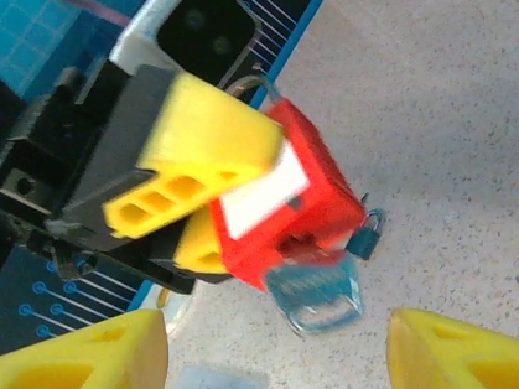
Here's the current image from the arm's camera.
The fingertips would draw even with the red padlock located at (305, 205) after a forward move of 4 centimetres.
